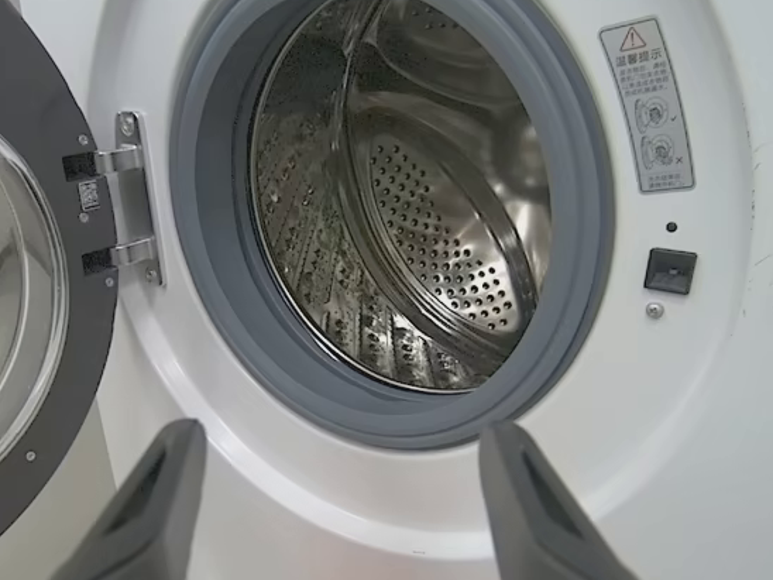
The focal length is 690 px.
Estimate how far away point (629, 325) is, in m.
0.375
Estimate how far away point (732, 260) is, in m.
0.327
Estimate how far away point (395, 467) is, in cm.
51.9
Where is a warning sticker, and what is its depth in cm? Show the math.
Location: (632, 41)
Edges: (628, 22), (672, 189)
Apparent size = sqrt((672 - 628)**2 + (189 - 22)**2) = 173 px
Actual size ~ 8.1 cm
Depth = focal length * actual size / apparent size = 690 * 8.1 / 173 = 32.3 cm
